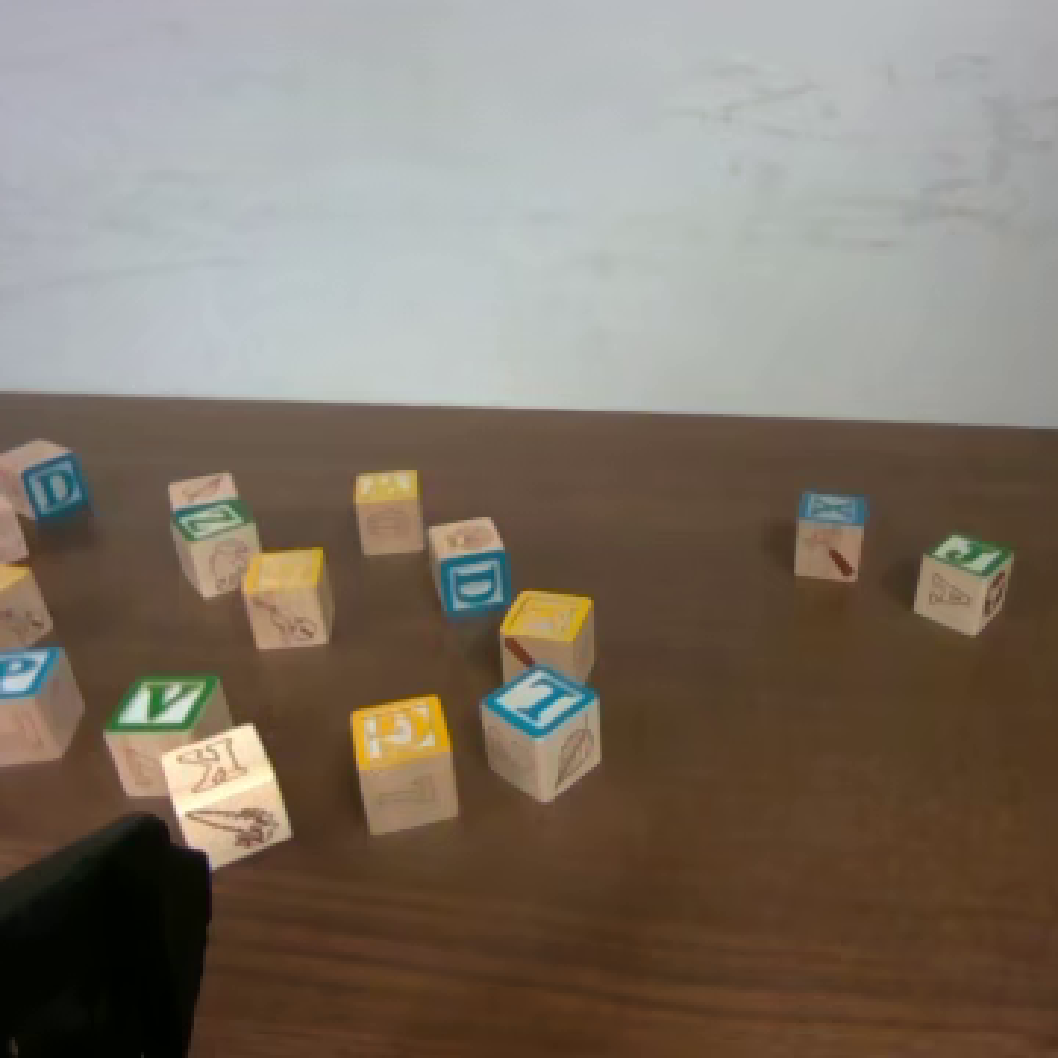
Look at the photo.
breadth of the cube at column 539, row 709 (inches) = 1.8
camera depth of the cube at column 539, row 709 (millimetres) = 327
